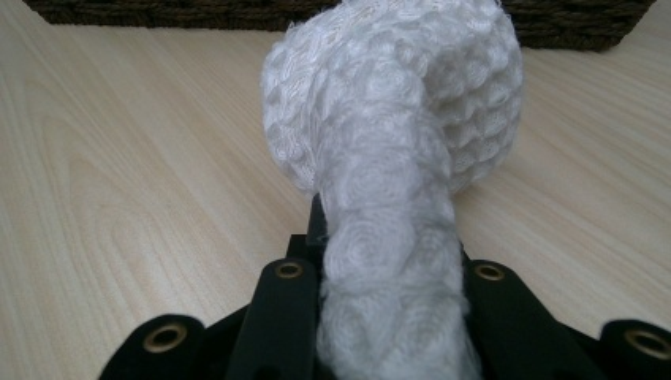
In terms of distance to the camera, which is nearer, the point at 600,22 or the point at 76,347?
the point at 76,347

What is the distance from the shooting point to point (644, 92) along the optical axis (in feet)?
0.59

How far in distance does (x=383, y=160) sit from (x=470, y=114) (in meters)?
0.04

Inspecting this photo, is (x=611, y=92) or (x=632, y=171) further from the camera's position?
(x=611, y=92)

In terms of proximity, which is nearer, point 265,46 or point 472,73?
point 472,73

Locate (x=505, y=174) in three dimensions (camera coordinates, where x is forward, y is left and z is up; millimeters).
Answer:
(160, -79, 7)

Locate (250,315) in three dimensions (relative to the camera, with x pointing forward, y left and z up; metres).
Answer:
(0.062, 0.015, -0.023)

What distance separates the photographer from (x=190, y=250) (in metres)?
0.15

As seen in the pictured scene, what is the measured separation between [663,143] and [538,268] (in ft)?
0.31

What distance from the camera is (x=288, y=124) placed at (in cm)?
10.3

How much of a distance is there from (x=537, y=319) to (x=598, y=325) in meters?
0.09

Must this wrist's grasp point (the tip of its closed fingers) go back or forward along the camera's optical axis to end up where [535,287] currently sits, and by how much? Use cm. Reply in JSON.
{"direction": "forward", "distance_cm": 2.2}

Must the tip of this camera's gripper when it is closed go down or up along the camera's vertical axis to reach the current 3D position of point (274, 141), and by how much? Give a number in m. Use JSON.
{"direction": "up", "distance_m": 0.022}

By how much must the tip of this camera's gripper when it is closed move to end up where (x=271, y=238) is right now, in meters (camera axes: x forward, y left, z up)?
(0.039, 0.037, -0.015)

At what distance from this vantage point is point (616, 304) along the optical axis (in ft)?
0.42

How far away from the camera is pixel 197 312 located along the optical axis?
0.450 feet

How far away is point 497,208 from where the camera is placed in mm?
152

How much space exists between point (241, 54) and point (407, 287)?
19.7 centimetres

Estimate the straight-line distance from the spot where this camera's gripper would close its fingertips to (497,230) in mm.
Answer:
71

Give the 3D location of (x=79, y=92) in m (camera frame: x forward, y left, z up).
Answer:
(0.207, 0.154, 0.059)

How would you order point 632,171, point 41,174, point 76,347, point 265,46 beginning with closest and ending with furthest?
point 76,347
point 632,171
point 41,174
point 265,46

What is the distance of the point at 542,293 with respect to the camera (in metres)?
0.13

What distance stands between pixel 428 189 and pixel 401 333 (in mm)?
28

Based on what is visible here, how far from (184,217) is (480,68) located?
0.14 metres

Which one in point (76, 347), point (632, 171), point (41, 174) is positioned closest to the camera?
point (76, 347)

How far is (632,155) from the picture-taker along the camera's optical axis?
16.0cm

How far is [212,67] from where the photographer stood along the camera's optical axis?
0.21 metres
